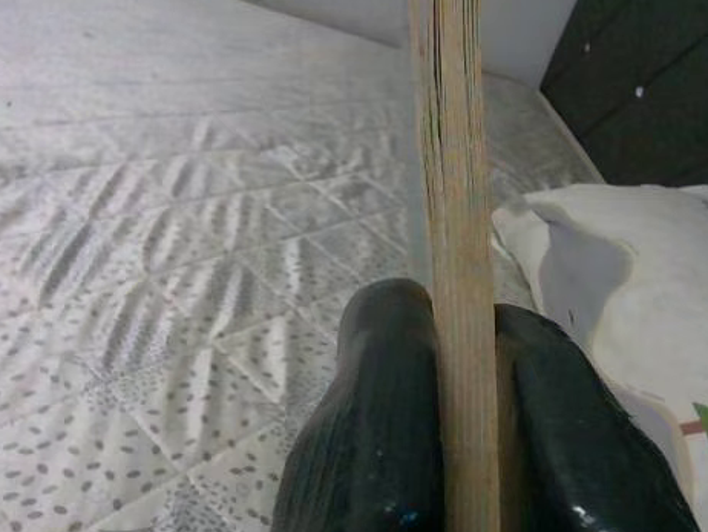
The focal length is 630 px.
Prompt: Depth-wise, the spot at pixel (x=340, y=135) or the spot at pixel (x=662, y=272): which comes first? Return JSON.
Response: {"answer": "spot at pixel (x=662, y=272)"}

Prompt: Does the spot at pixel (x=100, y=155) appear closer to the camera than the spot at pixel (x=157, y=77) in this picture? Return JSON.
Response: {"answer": true}

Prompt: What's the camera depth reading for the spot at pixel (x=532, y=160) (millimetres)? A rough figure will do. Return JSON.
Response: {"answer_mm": 1097}

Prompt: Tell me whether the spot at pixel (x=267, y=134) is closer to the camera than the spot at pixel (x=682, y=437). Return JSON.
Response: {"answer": false}

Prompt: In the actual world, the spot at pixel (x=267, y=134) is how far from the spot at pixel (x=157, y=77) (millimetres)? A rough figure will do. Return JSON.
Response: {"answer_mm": 191}

